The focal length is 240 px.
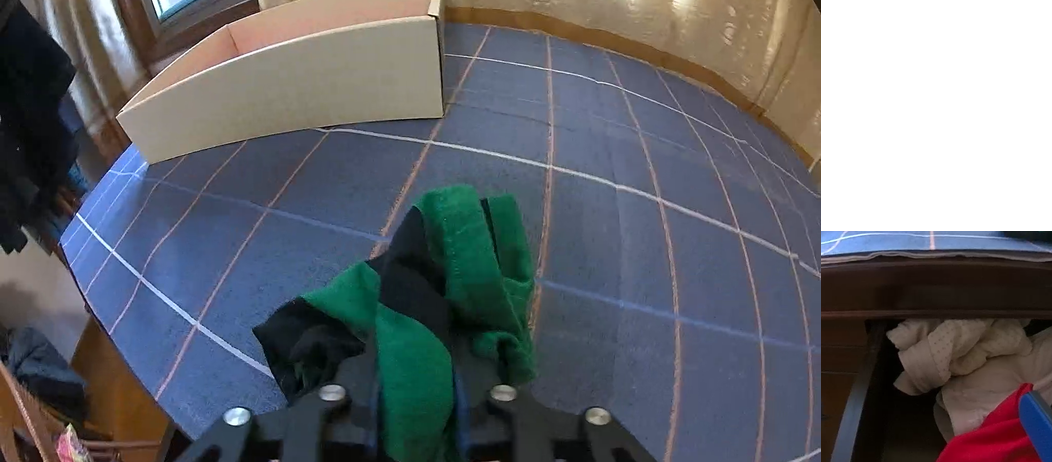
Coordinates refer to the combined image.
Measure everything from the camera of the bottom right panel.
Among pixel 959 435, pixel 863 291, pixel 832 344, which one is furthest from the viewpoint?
pixel 832 344

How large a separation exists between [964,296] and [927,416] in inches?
4.52

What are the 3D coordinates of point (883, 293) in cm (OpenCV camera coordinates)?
(-4.1, -4.1, 18.1)

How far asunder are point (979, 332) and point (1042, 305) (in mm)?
60

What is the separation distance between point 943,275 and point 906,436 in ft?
0.460

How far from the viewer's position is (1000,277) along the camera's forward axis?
6.60 inches

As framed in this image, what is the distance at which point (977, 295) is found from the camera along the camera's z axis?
0.597 ft

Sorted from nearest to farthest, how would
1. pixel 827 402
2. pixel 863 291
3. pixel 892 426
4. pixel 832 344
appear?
pixel 863 291 → pixel 892 426 → pixel 832 344 → pixel 827 402

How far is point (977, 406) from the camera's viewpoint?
0.191 meters

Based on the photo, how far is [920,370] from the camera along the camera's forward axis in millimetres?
188

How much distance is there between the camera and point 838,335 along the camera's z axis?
0.248 metres

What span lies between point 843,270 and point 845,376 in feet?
0.566

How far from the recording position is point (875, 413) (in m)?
0.174

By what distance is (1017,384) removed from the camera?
0.701ft

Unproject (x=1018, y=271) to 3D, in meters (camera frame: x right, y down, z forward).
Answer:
(0.061, -0.054, 0.163)

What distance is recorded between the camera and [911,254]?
16.3cm

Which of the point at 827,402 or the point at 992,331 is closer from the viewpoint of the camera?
the point at 992,331

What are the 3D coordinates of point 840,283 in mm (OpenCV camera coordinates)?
(-74, -48, 171)

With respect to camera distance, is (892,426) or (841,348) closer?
(892,426)

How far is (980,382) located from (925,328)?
0.235 ft

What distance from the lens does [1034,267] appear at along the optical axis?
0.527ft

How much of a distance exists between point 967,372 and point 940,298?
7.4cm

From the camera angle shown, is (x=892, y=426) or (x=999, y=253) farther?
(x=892, y=426)
